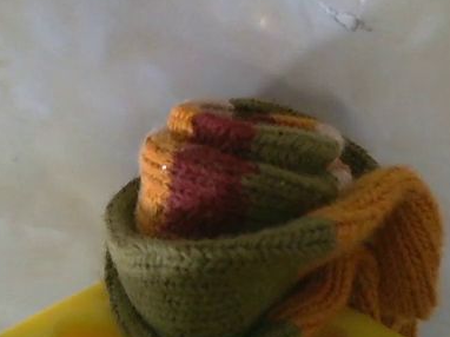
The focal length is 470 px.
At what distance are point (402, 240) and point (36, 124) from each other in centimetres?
6.6

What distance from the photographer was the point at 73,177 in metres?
0.093

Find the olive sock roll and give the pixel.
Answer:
[239, 197]

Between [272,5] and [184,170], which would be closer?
[184,170]

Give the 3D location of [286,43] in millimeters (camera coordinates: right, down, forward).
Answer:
(12, -24, 87)

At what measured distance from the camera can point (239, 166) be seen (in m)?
0.062

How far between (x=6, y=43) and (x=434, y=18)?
81mm

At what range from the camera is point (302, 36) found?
0.287 feet

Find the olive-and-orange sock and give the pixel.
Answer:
(227, 233)

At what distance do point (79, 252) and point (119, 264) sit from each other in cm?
4.8

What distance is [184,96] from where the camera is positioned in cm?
8.9

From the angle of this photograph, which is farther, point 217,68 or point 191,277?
point 217,68

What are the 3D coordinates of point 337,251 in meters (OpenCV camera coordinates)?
(0.015, 0.011, 0.063)

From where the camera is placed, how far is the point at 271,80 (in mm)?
91

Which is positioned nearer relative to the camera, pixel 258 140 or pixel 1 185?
pixel 258 140

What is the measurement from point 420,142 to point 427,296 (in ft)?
0.136

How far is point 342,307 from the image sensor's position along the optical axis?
72mm

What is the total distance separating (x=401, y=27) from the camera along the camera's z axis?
3.59 inches

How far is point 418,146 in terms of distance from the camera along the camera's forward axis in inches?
4.33
